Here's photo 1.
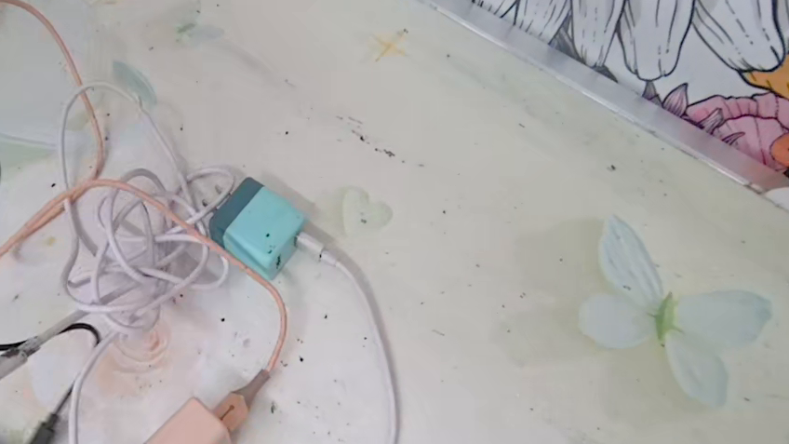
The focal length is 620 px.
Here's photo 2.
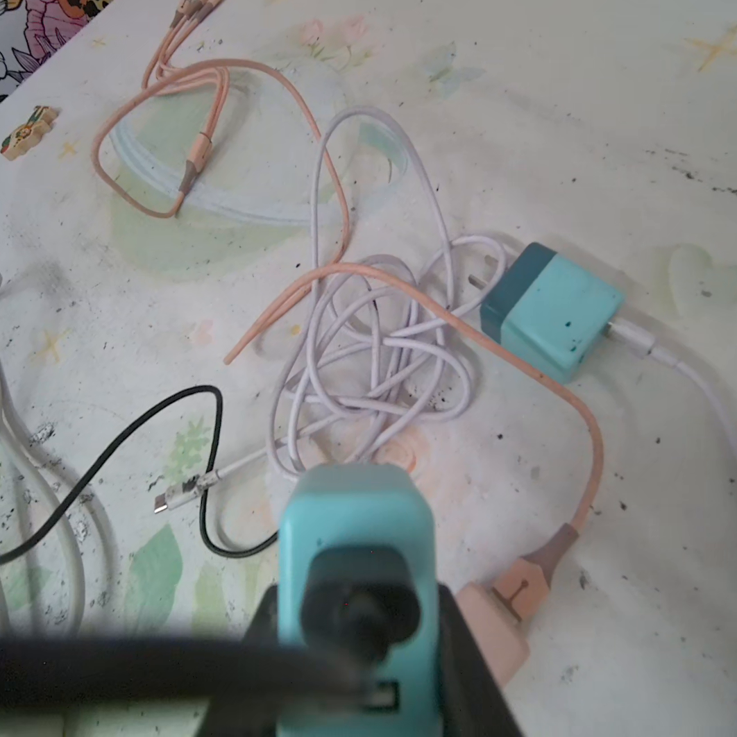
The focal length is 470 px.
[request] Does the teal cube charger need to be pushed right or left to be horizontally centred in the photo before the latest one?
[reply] right
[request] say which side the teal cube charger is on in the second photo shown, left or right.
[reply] right
